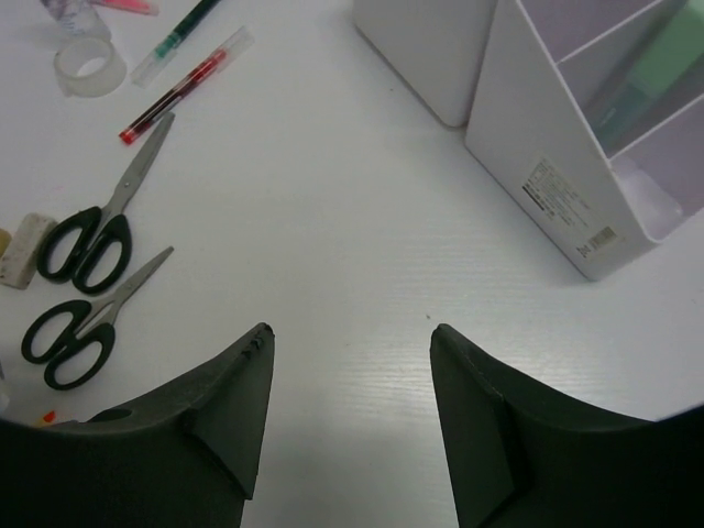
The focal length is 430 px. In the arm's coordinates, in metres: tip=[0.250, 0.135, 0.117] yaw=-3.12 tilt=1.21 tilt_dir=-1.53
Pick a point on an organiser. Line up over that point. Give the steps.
Organiser: at (607, 204)
Going straight down, the gripper lands at: (369, 379)
Offset right in the picture ~ 0.132 m
Offset up in the picture ~ 0.079 m
Picture right, in the arm's axes = (cos(yaw), sin(yaw)) = (cos(-3.12), sin(-3.12)) = (-1.000, -0.022)
Picture up, in the arm's axes = (-sin(yaw), cos(yaw)) = (0.022, -1.000)
Move = offset right * picture right + offset up * picture up = 0.132 * (-1.000, -0.022) + 0.079 * (0.022, -1.000) = (-0.130, -0.082) m
Goal = tip + move = (0.250, 0.135) + (-0.130, -0.082) = (0.120, 0.053) m
Distance to move = sqrt((-0.130)**2 + (-0.082)**2) = 0.154 m
Lined up before moving (within 0.02 m)? 0.154 >= 0.02, so no
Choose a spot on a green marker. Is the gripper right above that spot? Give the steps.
Green marker: at (675, 48)
Going straight down, the gripper lands at: (369, 379)
Offset right in the picture ~ 0.167 m
Offset up in the picture ~ 0.150 m
Picture right, in the arm's axes = (cos(yaw), sin(yaw)) = (cos(-3.12), sin(-3.12)) = (-1.000, -0.022)
Picture up, in the arm's axes = (-sin(yaw), cos(yaw)) = (0.022, -1.000)
Move = offset right * picture right + offset up * picture up = 0.167 * (-1.000, -0.022) + 0.150 * (0.022, -1.000) = (-0.164, -0.154) m
Goal = tip + move = (0.250, 0.135) + (-0.164, -0.154) = (0.086, -0.019) m
Distance to move = sqrt((-0.164)**2 + (-0.154)**2) = 0.225 m
Lined up (within 0.02 m)? 0.225 >= 0.02, so no
